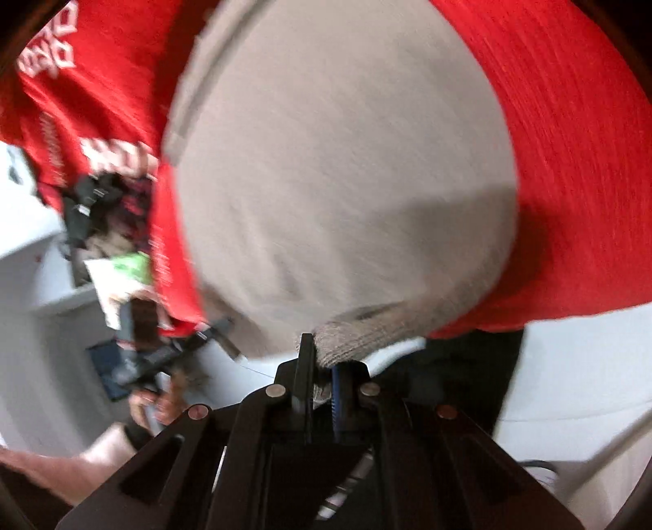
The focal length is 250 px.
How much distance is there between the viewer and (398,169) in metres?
0.120

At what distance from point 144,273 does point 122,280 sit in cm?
13.6

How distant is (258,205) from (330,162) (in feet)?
0.242

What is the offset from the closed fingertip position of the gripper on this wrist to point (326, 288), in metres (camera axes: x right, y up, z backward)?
(0.001, 0.028, -0.043)

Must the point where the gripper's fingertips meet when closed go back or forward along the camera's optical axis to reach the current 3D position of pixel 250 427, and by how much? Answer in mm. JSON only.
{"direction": "back", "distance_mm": 65}

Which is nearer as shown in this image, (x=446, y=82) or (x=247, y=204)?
(x=446, y=82)

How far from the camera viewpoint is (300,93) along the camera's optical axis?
0.459 feet

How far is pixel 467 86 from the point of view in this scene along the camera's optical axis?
7.9 centimetres

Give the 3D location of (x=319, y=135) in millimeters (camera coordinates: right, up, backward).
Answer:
(-2, 87, -139)

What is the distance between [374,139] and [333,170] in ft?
0.105

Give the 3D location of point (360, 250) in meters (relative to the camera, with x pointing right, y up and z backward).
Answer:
(0.022, 0.015, -0.148)

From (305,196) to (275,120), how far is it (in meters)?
0.069

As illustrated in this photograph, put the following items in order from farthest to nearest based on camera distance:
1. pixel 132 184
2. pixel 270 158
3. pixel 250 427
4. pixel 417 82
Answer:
pixel 132 184 → pixel 270 158 → pixel 417 82 → pixel 250 427

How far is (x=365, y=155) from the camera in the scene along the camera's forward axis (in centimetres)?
12.8

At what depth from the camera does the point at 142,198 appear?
2.017 feet

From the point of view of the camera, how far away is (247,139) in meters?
0.183

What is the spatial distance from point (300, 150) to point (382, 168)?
58mm

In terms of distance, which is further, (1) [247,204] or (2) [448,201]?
(1) [247,204]

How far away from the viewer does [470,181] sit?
0.318ft

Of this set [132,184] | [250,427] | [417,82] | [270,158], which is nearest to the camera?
[250,427]

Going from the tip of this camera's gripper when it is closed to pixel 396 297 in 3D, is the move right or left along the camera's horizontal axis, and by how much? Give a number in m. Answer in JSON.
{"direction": "right", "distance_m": 0.040}

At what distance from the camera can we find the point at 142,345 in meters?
0.260

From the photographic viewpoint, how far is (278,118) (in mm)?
157

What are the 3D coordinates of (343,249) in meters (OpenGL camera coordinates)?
(0.013, 0.016, -0.153)

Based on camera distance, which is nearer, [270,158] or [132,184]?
[270,158]

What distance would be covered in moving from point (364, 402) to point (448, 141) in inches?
4.66

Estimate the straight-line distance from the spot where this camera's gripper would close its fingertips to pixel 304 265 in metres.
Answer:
0.064
